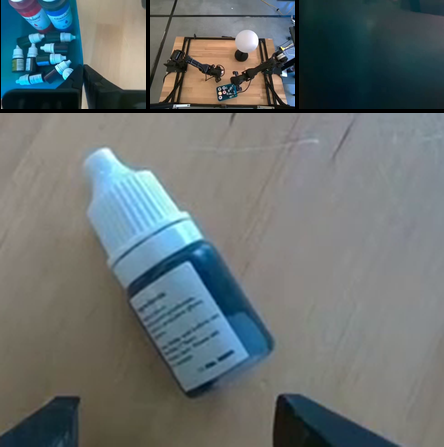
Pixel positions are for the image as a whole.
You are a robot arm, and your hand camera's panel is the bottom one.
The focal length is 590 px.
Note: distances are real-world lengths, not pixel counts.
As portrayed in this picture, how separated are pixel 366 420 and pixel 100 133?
3.38 inches

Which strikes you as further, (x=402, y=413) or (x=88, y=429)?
(x=402, y=413)

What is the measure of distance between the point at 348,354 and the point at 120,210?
0.200 ft

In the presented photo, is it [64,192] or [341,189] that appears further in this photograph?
[341,189]

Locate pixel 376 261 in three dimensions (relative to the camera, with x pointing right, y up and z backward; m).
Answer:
(0.034, 0.004, -0.146)

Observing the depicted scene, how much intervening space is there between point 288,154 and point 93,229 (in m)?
0.050

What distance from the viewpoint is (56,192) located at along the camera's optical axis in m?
0.124

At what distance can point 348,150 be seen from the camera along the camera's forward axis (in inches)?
5.91

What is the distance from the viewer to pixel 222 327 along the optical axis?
111mm

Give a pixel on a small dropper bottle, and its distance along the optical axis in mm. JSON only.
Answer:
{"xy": [185, 309], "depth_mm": 111}

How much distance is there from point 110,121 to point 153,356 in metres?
0.053

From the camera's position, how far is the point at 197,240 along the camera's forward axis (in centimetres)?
11.4

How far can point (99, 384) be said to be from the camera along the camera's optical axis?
11.8 cm

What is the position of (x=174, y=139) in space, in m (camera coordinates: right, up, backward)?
(-0.011, 0.032, -0.136)

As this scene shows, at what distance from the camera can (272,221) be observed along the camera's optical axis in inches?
5.49

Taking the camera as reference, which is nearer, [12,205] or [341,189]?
[12,205]

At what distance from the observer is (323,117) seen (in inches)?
5.90

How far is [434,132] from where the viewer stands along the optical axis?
15.9cm
